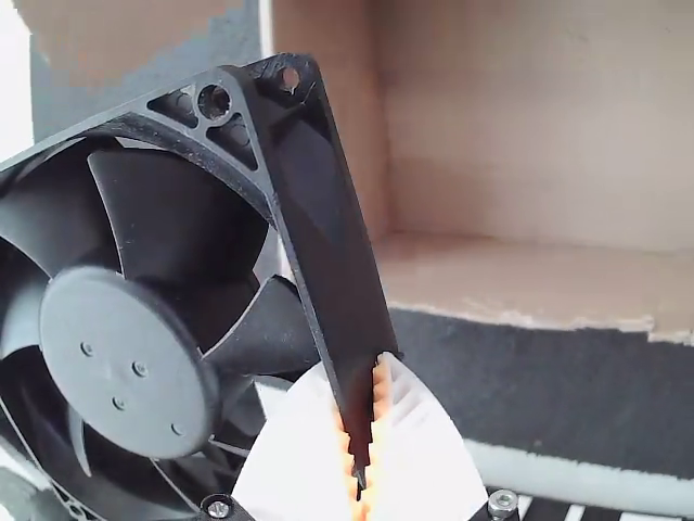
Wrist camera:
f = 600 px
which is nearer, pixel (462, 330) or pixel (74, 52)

Comparing pixel (462, 330) with pixel (74, 52), the nearer to the camera is pixel (462, 330).

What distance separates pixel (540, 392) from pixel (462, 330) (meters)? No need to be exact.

The distance separating pixel (540, 392) and pixel (462, 330) is roughly 0.06 metres.

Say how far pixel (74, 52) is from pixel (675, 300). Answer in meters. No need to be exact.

Pixel (74, 52) and pixel (675, 300) sit about 0.47 metres from each other.

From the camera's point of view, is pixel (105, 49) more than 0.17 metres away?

yes

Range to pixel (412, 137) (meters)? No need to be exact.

Pixel (412, 137) appears at a camera distance of 0.29 metres.

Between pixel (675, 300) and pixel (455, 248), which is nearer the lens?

Between pixel (455, 248) and pixel (675, 300), the one more in the foreground is pixel (675, 300).

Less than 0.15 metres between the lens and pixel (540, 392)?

no

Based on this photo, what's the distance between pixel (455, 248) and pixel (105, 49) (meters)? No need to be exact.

As the crow flies, pixel (455, 248) to pixel (105, 49) is 0.32 metres.

